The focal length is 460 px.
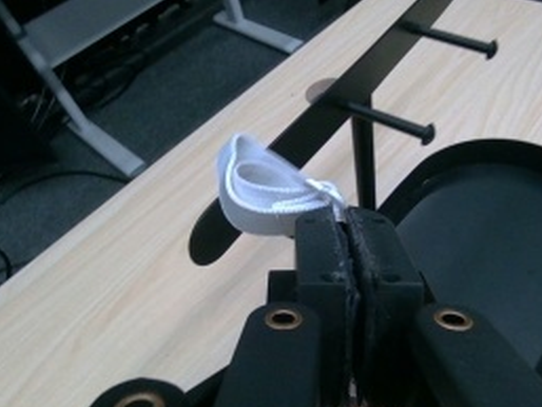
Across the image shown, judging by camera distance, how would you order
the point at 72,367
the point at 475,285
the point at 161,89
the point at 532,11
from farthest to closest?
the point at 161,89, the point at 532,11, the point at 72,367, the point at 475,285

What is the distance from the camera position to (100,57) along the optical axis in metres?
2.041

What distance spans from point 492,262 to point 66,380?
33.2 centimetres

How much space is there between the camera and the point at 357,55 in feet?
1.739

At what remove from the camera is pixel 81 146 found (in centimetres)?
165.9

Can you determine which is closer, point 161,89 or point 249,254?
point 249,254

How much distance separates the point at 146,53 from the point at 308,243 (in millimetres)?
2063

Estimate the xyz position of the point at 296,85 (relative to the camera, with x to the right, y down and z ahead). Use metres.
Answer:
(0.029, -0.133, 0.519)

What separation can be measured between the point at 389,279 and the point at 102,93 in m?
1.963

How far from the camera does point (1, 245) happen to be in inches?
56.64

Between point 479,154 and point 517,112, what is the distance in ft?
0.275

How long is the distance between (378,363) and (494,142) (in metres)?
0.339

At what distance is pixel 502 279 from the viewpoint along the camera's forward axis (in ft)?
1.047

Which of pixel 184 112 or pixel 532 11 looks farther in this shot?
pixel 184 112

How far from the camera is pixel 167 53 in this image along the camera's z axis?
6.397 feet

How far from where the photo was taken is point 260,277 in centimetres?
36.8

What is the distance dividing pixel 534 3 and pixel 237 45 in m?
1.492

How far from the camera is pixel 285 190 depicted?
13.5 cm

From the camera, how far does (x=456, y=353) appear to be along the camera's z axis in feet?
0.201

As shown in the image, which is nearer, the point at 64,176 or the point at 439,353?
the point at 439,353

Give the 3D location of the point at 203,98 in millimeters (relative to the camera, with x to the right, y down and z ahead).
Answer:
(-244, -386, 1714)

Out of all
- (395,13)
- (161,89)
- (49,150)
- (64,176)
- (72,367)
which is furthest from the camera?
(161,89)

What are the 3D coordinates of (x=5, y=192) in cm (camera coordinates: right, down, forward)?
(-88.4, -3.4, 158.2)
